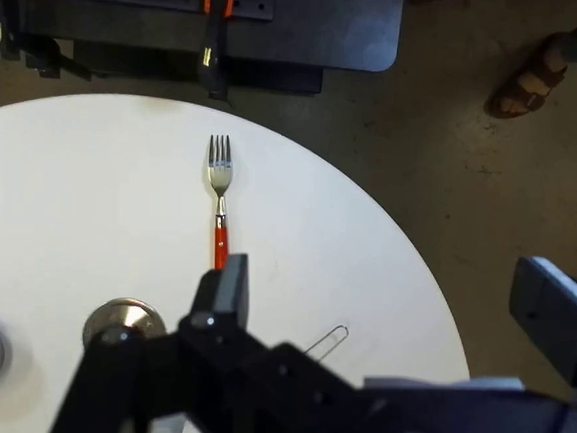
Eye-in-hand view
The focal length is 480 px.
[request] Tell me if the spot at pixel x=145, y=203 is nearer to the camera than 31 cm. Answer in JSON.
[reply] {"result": false}
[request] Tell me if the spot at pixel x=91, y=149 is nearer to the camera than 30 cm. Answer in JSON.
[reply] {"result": false}
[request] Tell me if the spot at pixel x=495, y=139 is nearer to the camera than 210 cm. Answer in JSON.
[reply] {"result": true}
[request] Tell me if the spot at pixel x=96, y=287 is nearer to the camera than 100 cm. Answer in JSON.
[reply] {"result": true}
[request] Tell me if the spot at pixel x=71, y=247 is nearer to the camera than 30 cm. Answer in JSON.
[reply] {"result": false}
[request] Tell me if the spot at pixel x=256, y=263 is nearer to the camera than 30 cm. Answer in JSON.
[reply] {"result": false}
